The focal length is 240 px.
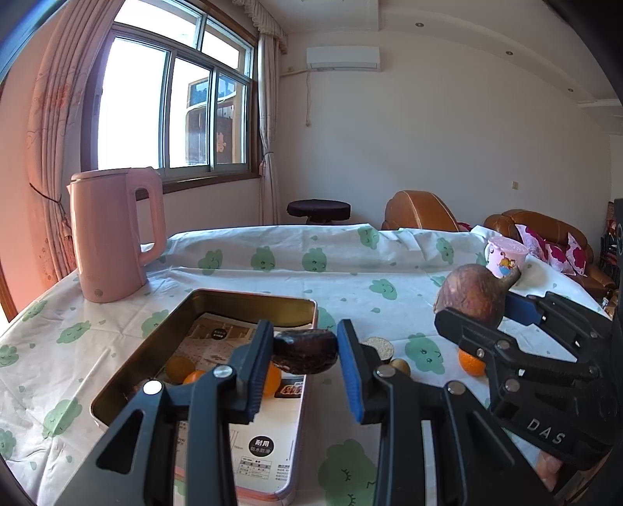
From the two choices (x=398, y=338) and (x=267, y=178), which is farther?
(x=267, y=178)

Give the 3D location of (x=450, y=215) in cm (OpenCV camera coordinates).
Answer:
(89.4, -31.0, 124.1)

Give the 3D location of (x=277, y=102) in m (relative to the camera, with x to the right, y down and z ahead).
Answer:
(-0.291, -1.757, 2.113)

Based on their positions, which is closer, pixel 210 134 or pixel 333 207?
pixel 210 134

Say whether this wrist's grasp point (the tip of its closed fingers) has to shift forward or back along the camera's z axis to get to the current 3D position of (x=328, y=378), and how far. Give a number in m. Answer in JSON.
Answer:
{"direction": "forward", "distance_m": 0.078}

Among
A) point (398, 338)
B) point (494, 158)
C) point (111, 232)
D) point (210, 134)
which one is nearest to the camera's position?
point (398, 338)

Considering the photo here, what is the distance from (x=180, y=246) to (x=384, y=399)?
1.478 ft

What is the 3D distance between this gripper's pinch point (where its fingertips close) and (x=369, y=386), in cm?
6.2

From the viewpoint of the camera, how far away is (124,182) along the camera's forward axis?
280mm

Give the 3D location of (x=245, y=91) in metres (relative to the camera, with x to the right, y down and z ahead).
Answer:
(-0.589, -1.728, 1.830)

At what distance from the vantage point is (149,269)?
15.78 inches

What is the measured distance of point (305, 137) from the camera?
91.70 inches

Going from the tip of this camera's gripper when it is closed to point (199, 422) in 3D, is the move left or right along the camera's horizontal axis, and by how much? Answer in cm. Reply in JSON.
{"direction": "left", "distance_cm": 3.0}

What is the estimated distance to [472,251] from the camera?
0.459m

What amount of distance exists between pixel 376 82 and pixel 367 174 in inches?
42.81

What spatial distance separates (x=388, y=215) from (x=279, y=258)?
1888mm

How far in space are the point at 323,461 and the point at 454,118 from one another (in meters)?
2.897

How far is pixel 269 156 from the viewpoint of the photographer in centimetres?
219.3

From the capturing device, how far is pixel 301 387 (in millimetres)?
192

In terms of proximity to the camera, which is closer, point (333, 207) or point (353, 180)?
point (333, 207)

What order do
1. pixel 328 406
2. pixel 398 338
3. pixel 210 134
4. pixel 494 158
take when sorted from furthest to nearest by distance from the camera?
1. pixel 494 158
2. pixel 210 134
3. pixel 398 338
4. pixel 328 406

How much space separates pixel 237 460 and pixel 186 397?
110mm

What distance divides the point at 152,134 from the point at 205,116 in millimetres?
604

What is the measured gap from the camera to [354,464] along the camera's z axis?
0.124 metres

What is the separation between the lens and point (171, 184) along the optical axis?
1218 mm

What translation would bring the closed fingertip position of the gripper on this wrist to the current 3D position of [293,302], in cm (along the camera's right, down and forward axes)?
(-1.3, 0.4, 12.6)

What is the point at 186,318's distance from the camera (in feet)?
0.819
